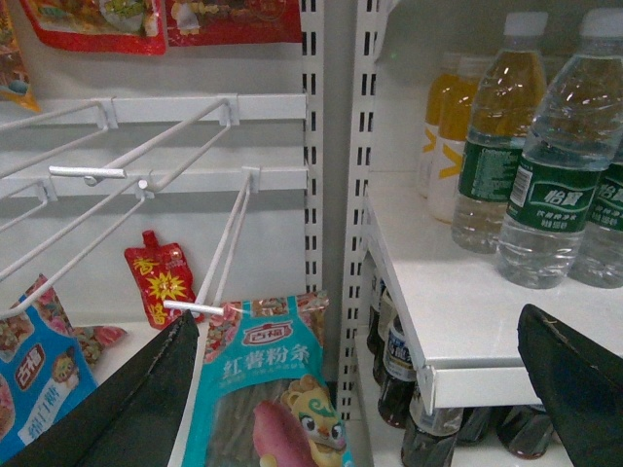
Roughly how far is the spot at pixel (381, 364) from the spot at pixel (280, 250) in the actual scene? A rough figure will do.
I get 238 millimetres.

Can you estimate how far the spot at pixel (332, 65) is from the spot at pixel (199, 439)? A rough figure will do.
My estimate is 496 millimetres.

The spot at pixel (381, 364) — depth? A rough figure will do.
Roughly 600 millimetres.

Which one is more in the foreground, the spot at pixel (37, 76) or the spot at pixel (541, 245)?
The spot at pixel (541, 245) sits closer.

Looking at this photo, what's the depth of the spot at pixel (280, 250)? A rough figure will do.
The camera is 634 millimetres from the spot at pixel (280, 250).

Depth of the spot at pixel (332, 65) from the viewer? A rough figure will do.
507 millimetres, roughly.

